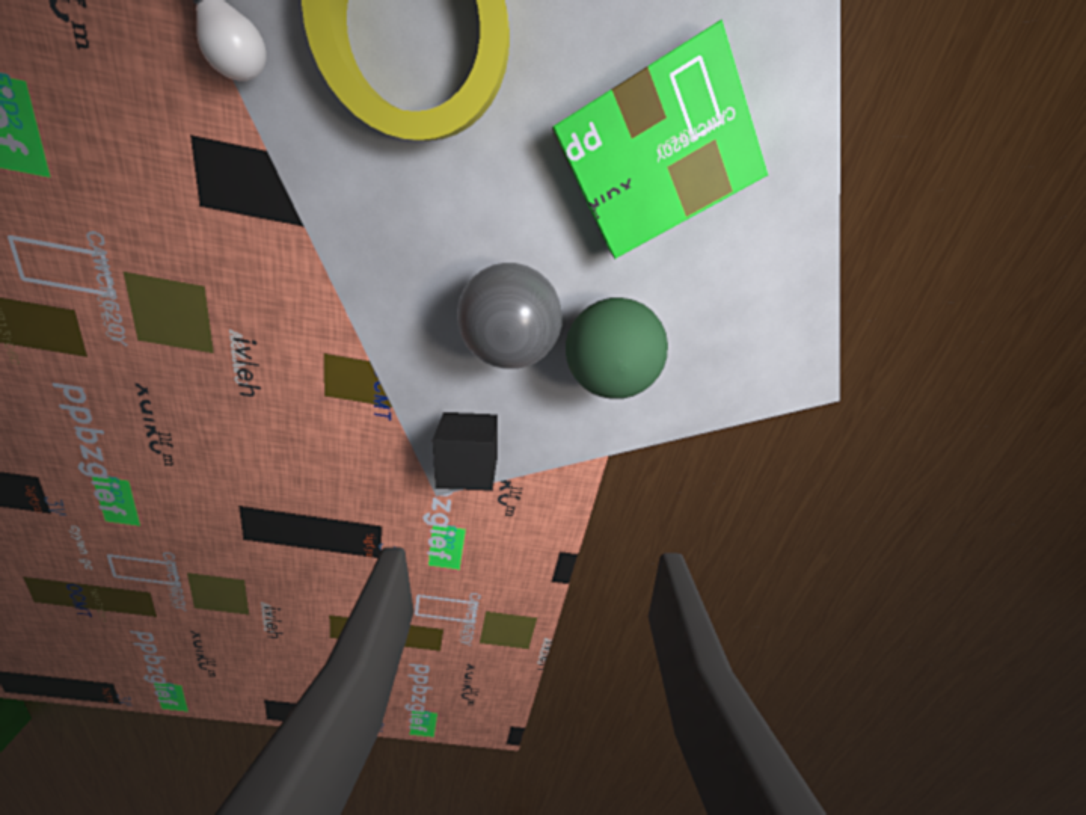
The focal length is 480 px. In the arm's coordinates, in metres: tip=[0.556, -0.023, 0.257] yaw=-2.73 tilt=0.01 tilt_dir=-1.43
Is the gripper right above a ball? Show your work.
Ball: pixel (509, 316)
Where the gripper would land: (537, 328)
Offset right in the picture ≈ -0.016 m
Offset up in the picture ≈ 0.007 m
Picture right, in the arm's axes = (cos(yaw), sin(yaw)) = (cos(-2.73), sin(-2.73)) = (-0.916, -0.400)
Picture up, in the arm's axes = (-sin(yaw), cos(yaw)) = (0.400, -0.916)
Move = offset right · picture right + offset up · picture up = -0.016 · (-0.916, -0.400) + 0.007 · (0.400, -0.916) = (0.017, 0.000) m
Goal = tip + move = (0.556, -0.023) + (0.017, 0.000) = (0.573, -0.023) m
Length of the move = √(0.017² + 0.000²) = 0.017 m
Lined up (within 0.02 m)? 0.017 < 0.02, so yes
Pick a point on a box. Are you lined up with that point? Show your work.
Box: pixel (664, 142)
Where the gripper would land: (537, 328)
Offset right in the picture ≈ 0.069 m
Offset up in the picture ≈ 0.098 m
Picture right, in the arm's axes = (cos(yaw), sin(yaw)) = (cos(-2.73), sin(-2.73)) = (-0.916, -0.400)
Picture up, in the arm's axes = (-sin(yaw), cos(yaw)) = (0.400, -0.916)
Move = offset right · picture right + offset up · picture up = 0.069 · (-0.916, -0.400) + 0.098 · (0.400, -0.916) = (-0.024, -0.117) m
Goal = tip + move = (0.556, -0.023) + (-0.024, -0.117) = (0.532, -0.140) m
Length of the move = √((-0.024)² + (-0.117)²) = 0.119 m
Lined up (within 0.02 m)? 0.119 ≥ 0.02, so no
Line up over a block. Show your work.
Block: pixel (465, 452)
Where the gripper would land: (537, 328)
Offset right in the picture ≈ -0.049 m
Offset up in the picture ≈ -0.100 m
Picture right, in the arm's axes = (cos(yaw), sin(yaw)) = (cos(-2.73), sin(-2.73)) = (-0.916, -0.400)
Picture up, in the arm's axes = (-sin(yaw), cos(yaw)) = (0.400, -0.916)
Move = offset right · picture right + offset up · picture up = -0.049 · (-0.916, -0.400) + (-0.100) · (0.400, -0.916) = (0.005, 0.111) m
Goal = tip + move = (0.556, -0.023) + (0.005, 0.111) = (0.561, 0.088) m
Length of the move = √(0.005² + 0.111²) = 0.111 m
Lined up to begin with (within 0.02 m)? 0.111 ≥ 0.02, so no
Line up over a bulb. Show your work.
Bulb: pixel (230, 39)
Where the gripper would land: (537, 328)
Offset right in the picture ≈ -0.159 m
Offset up in the picture ≈ 0.136 m
Picture right, in the arm's axes = (cos(yaw), sin(yaw)) = (cos(-2.73), sin(-2.73)) = (-0.916, -0.400)
Picture up, in the arm's axes = (-sin(yaw), cos(yaw)) = (0.400, -0.916)
Move = offset right · picture right + offset up · picture up = -0.159 · (-0.916, -0.400) + 0.136 · (0.400, -0.916) = (0.200, -0.061) m
Goal = tip + move = (0.556, -0.023) + (0.200, -0.061) = (0.756, -0.084) m
Length of the move = √(0.200² + (-0.061)²) = 0.209 m
Lined up to begin with (within 0.02 m)? 0.209 ≥ 0.02, so no
